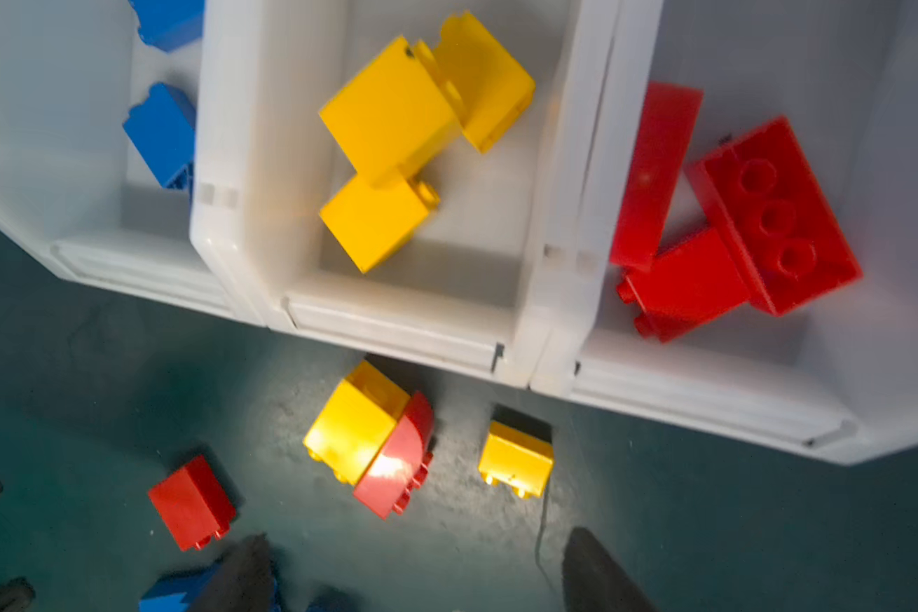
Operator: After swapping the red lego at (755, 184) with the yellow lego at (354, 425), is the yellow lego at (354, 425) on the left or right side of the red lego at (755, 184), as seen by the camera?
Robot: right
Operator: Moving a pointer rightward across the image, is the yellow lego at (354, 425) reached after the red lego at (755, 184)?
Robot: no
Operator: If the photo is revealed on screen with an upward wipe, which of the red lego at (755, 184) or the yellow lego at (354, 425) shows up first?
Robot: the yellow lego
